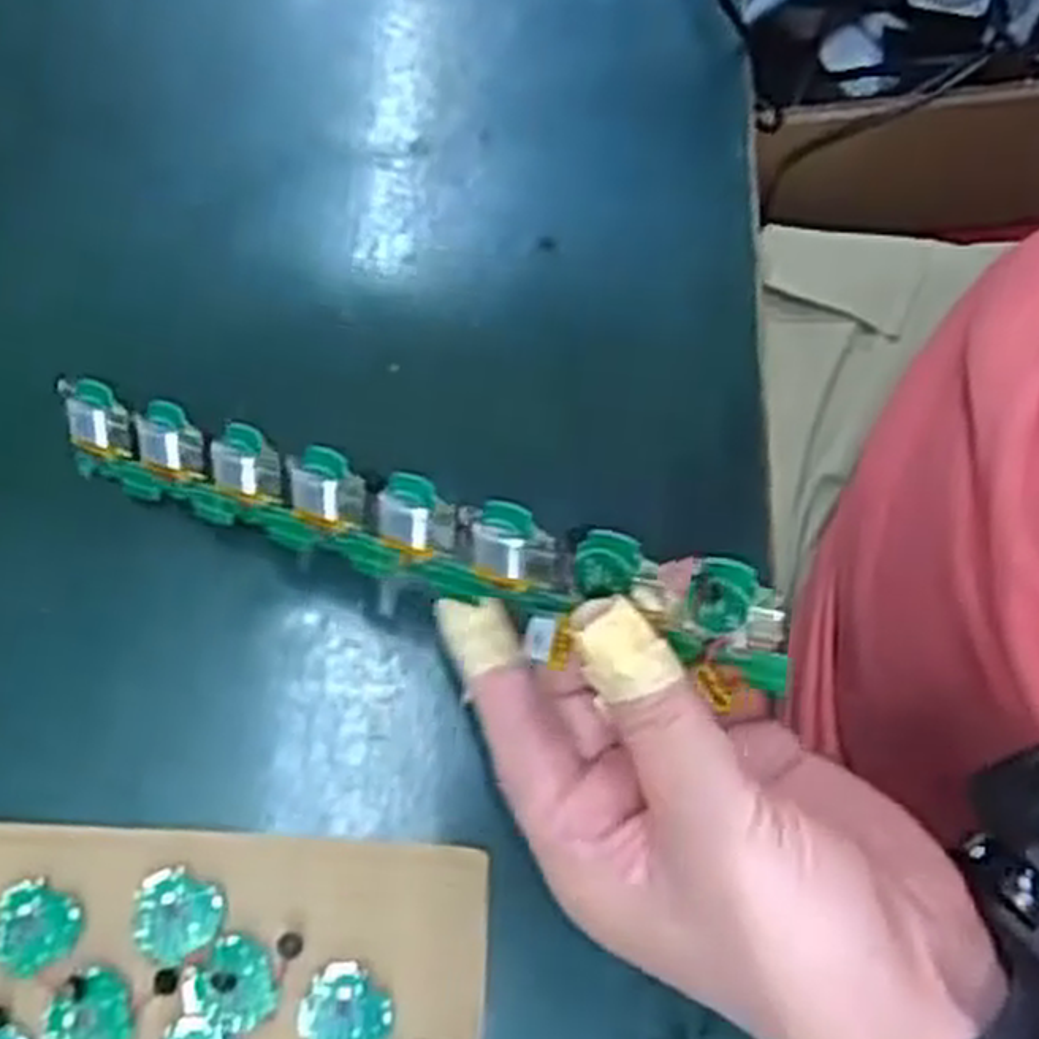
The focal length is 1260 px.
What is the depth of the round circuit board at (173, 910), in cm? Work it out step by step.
Endpoints: (179, 865), (179, 964)
True span ≈ 2.8 cm
Apparent span = 964 − 865 = 99 px
Distance from the camera = focal length × true span / apparent span = 1260 × 2.8 / 99 = 35.6 cm
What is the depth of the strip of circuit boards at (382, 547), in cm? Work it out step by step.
Endpoints: (71, 451), (784, 652)
True span ≈ 19.8 cm
Apparent span = √((784 − 71)² + (652 − 451)²) = 741 px
Distance from the camera = focal length × true span / apparent span = 1260 × 19.8 / 741 = 33.7 cm
